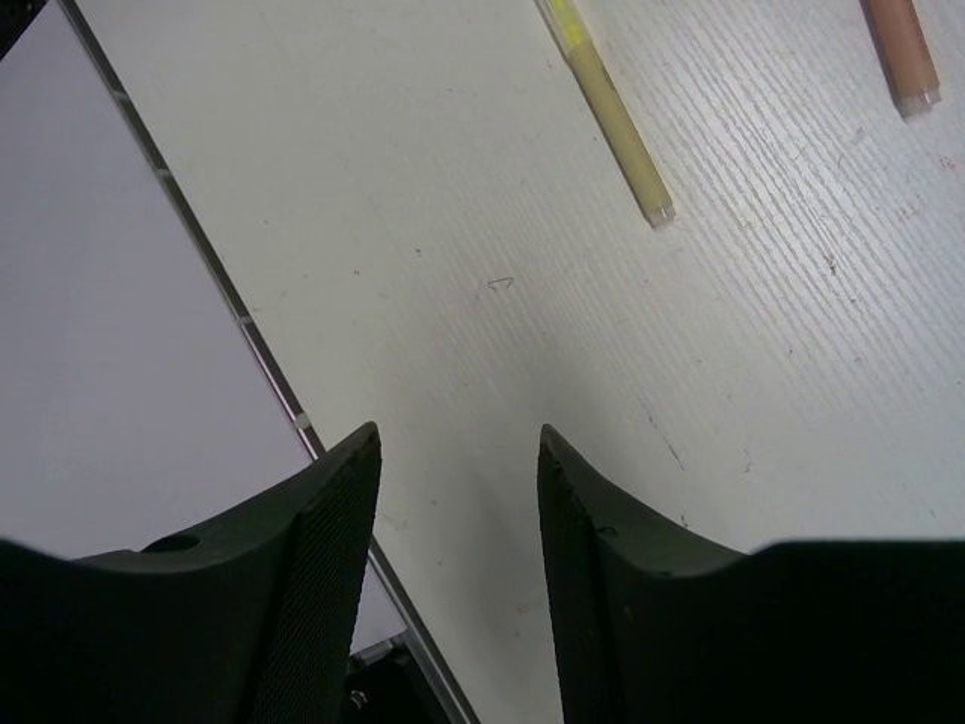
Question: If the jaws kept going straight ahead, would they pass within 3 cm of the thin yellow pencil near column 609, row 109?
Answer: No

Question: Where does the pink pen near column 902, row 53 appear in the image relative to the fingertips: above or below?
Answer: In the image, the pink pen near column 902, row 53 is above the fingertips.

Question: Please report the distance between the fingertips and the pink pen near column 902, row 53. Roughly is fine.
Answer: 21 cm in a straight line.

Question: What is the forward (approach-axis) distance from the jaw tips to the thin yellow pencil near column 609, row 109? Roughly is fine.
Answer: Around 16 cm forward.

